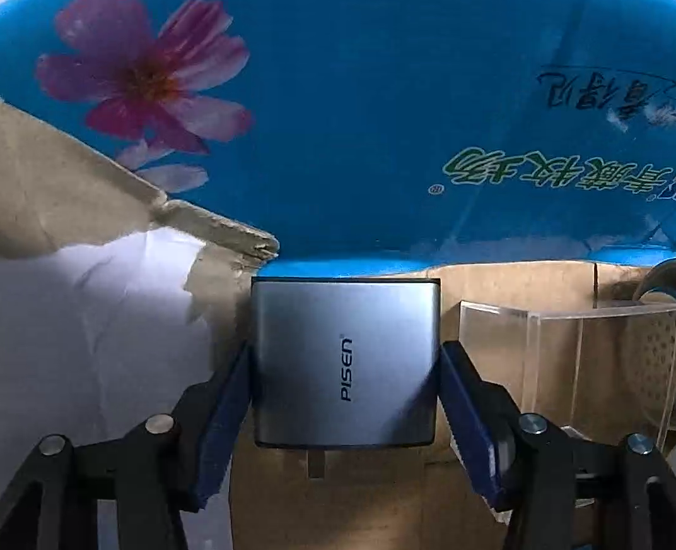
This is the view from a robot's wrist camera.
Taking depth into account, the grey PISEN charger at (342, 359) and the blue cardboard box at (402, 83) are 75 mm apart.
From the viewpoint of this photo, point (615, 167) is 90 mm away.
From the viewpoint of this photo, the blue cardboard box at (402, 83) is 69 mm away.
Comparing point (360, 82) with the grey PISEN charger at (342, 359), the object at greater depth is the grey PISEN charger at (342, 359).
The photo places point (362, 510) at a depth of 142 mm.
